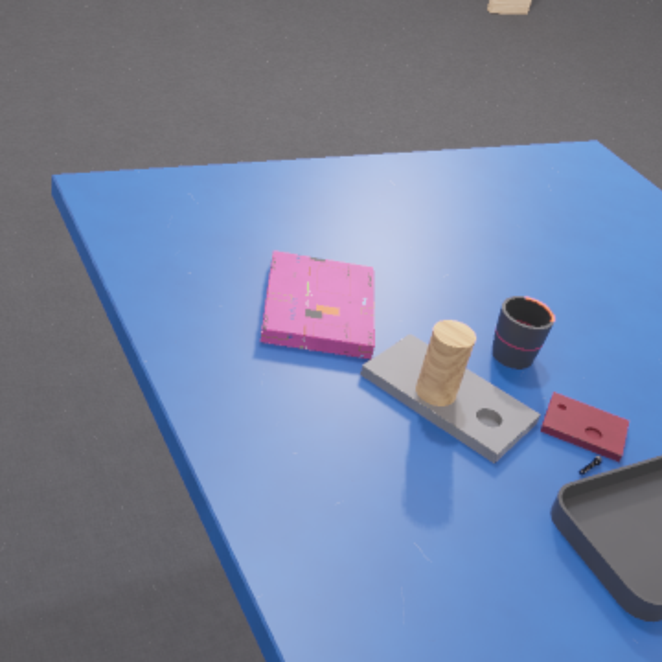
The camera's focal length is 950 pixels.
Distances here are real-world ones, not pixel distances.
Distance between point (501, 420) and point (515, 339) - 9.5 centimetres
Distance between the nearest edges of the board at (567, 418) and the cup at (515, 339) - 4.3 centimetres
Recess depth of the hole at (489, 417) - 1.0 centimetres
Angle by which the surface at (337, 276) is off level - 0°
